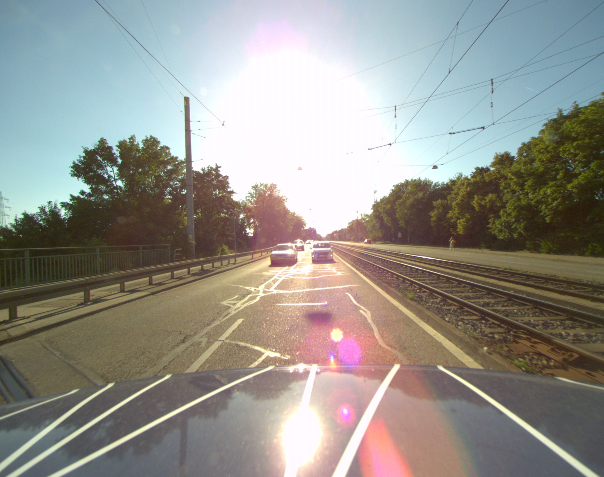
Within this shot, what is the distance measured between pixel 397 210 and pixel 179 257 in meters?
58.6

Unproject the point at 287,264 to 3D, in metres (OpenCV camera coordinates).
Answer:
(-0.95, 1.92, 17.98)

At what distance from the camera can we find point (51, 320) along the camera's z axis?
5660 mm

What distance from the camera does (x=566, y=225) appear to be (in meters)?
18.6

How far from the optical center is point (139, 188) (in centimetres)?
2025

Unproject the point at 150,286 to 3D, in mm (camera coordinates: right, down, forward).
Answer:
(-5402, 1712, 9035)

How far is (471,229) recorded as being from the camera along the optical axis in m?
31.3

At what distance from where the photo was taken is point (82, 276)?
11.1 metres

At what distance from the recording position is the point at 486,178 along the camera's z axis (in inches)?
1434

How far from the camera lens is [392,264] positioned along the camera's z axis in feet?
53.8

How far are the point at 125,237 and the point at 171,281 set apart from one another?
10231 mm

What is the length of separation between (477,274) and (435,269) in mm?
3077

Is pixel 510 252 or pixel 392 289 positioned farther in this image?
pixel 510 252

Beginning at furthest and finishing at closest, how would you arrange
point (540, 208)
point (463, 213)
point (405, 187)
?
point (405, 187)
point (463, 213)
point (540, 208)

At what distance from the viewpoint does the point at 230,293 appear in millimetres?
8438

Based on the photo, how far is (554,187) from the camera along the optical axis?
60.9 feet

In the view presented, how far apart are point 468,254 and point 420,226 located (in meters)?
23.8

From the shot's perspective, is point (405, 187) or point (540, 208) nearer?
point (540, 208)

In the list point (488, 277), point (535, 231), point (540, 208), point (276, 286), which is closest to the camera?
point (276, 286)

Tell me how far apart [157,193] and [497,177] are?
133 ft

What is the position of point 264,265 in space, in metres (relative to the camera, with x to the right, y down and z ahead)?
(-2.65, 1.97, 17.68)

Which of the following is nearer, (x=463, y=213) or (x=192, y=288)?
(x=192, y=288)

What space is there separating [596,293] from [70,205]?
28.8m
